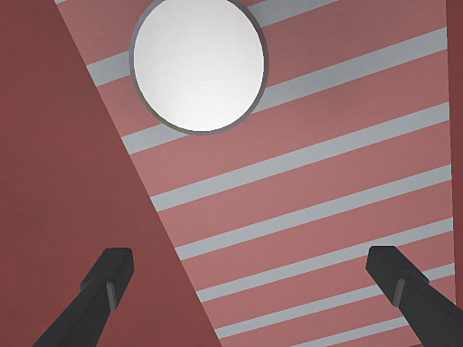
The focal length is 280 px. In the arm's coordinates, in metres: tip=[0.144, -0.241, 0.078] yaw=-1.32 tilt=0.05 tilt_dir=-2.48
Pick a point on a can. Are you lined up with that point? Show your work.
Can: pixel (199, 63)
Going straight down, the gripper lands at: (233, 155)
Offset right in the picture ≈ -0.023 m
Offset up in the picture ≈ 0.069 m
Picture right, in the arm's axes = (cos(yaw), sin(yaw)) = (cos(-1.32), sin(-1.32)) = (0.248, -0.969)
Picture up, in the arm's axes = (-sin(yaw), cos(yaw)) = (0.969, 0.248)
Move = offset right * picture right + offset up * picture up = -0.023 * (0.248, -0.969) + 0.069 * (0.969, 0.248) = (0.061, 0.039) m
Goal = tip + move = (0.144, -0.241) + (0.061, 0.039) = (0.205, -0.202) m
Distance to move = sqrt(0.061^2 + 0.039^2) = 0.072 m
Lined up (within 0.02 m)? 0.072 >= 0.02, so no
